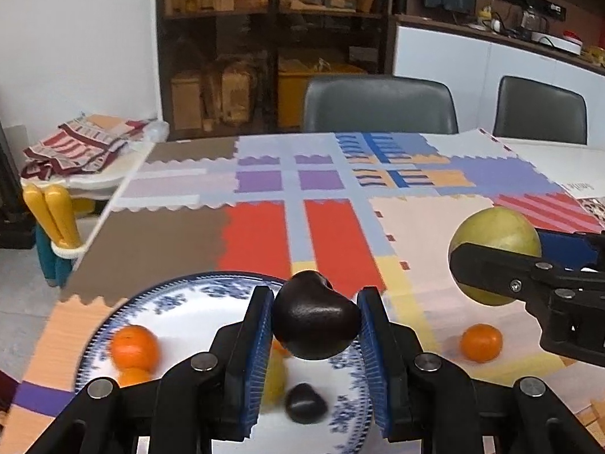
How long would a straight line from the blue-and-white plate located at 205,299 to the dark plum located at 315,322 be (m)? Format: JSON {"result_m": 0.211}
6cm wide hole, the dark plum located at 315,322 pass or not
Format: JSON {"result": true}
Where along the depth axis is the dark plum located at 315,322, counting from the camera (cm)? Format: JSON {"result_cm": 10.3}
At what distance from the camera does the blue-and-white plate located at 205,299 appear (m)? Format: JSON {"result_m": 0.286}
